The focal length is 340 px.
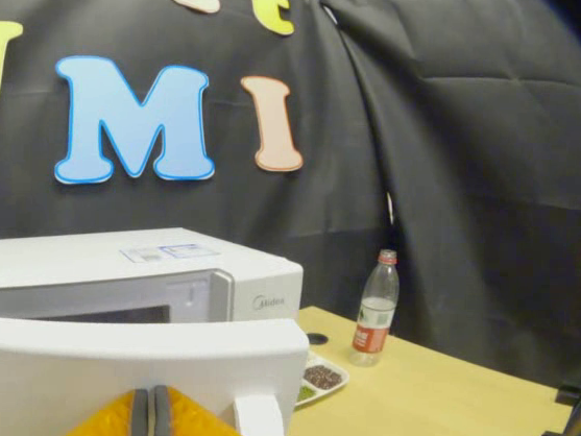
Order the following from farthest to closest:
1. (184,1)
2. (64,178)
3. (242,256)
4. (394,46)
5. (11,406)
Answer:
(394,46) → (184,1) → (64,178) → (242,256) → (11,406)

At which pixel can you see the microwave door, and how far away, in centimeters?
(66,381), 10.1 centimeters

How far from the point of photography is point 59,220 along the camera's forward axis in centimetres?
50.2

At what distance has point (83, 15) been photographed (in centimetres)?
53.8

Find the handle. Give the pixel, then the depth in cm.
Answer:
(259, 422), 12.0 cm

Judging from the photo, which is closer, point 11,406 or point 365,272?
point 11,406

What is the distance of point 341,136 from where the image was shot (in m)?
1.078

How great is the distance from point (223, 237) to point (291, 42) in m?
0.818

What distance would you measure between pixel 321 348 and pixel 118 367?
1.977ft

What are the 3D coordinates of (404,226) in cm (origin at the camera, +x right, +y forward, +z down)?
(37.3, 103.5, 2.5)

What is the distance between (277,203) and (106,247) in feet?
1.862

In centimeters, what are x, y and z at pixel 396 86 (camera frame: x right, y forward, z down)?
(42.3, 106.4, -50.5)

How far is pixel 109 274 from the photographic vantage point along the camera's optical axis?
225 mm

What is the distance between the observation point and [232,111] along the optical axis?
0.804 m

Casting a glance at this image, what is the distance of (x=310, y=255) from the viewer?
3.043ft

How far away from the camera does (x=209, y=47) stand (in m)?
0.780

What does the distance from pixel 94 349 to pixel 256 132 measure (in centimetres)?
80.3

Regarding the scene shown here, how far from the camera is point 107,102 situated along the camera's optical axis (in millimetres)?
571

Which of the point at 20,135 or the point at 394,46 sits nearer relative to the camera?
the point at 20,135
